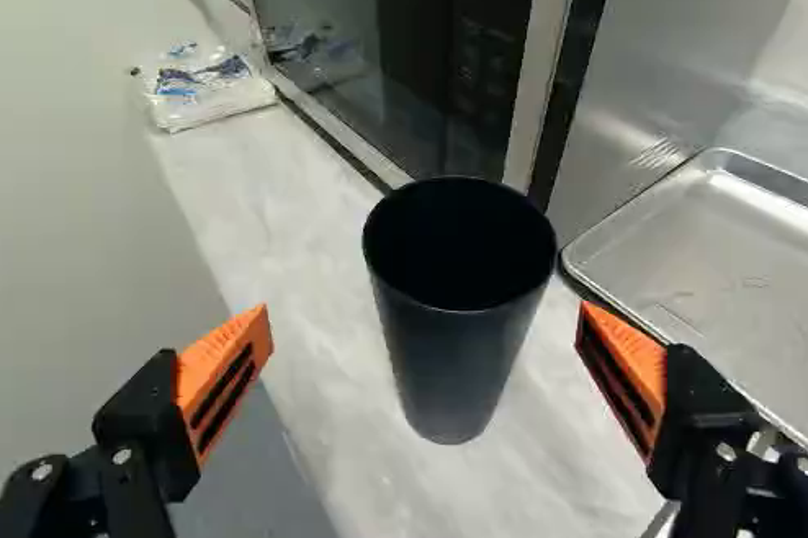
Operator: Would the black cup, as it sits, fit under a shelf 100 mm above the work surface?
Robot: Nope
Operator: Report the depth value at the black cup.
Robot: 244 mm
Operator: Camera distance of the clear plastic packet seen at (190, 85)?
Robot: 618 mm
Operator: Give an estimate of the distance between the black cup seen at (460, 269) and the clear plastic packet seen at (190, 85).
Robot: 599 mm
